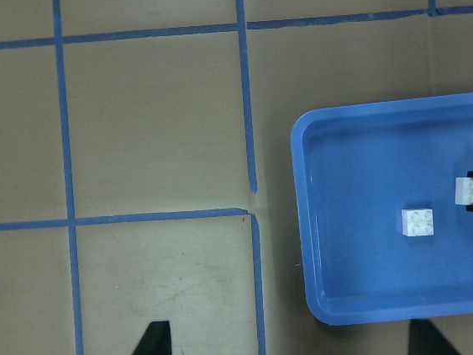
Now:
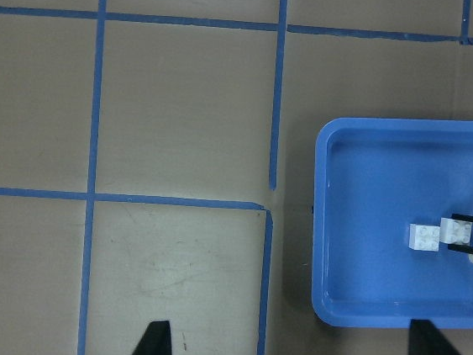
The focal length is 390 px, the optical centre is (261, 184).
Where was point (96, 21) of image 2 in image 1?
[54, 47]
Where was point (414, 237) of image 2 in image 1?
[406, 223]
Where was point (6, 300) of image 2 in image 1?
[2, 336]
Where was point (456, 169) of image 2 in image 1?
[442, 147]
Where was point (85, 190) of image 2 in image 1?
[65, 216]
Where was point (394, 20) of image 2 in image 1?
[357, 1]
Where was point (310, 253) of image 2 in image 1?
[300, 253]
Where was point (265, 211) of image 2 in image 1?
[249, 215]
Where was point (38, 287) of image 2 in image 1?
[31, 319]
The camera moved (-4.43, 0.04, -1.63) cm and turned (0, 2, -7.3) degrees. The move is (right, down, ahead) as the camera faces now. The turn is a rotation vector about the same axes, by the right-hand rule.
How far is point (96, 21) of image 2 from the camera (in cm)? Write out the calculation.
Match in image 1: (54, 47)
Lens distortion: small
Corrected for the turn = (54, 47) rotated by (0, -2, 7.3) degrees = (56, 18)
Shift in x = 56 - 96 = -40 px
Pixels from centre = 56 - 261 = -205 px
Depth = (focal length * move right - pixels from centre * move ahead) / shift = (390 * (-4.43) - (-205) * (-1.63)) / (-40) = (-1727.7 - 334.15) / (-40) = -2061.85 / (-40) = 51.5 cm
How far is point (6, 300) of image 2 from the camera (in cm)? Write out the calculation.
Match in image 1: (2, 336)
Lens distortion: small
Corrected for the turn = (2, 336) rotated by (0, -2, 7.3) degrees = (-36, 304)
Shift in x = -36 - 6 = -42 px
Pixels from centre = -36 - 261 = -297 px
Depth = (focal length * move right - pixels from centre * move ahead) / shift = (390 * (-4.43) - (-297) * (-1.63)) / (-42) = (-1727.7 - 484.11) / (-42) = -2211.81 / (-42) = 52.7 cm
